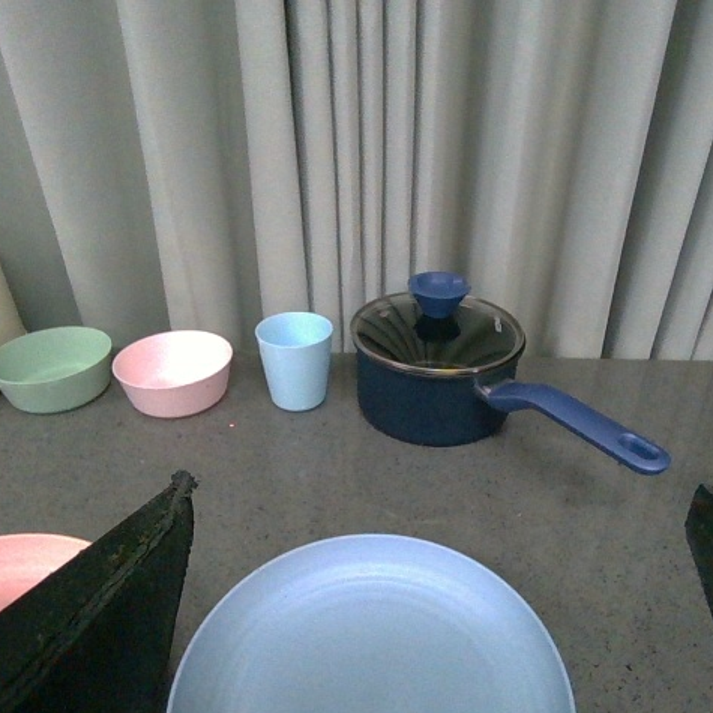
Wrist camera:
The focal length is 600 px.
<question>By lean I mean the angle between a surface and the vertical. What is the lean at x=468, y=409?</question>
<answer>8°</answer>
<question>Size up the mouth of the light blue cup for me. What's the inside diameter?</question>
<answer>0.079 m</answer>
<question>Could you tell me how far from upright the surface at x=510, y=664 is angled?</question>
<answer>68°</answer>
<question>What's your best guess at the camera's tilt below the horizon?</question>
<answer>28°</answer>
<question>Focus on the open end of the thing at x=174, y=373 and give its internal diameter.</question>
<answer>0.105 m</answer>
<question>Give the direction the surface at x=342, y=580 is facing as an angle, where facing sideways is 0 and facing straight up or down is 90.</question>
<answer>67°</answer>
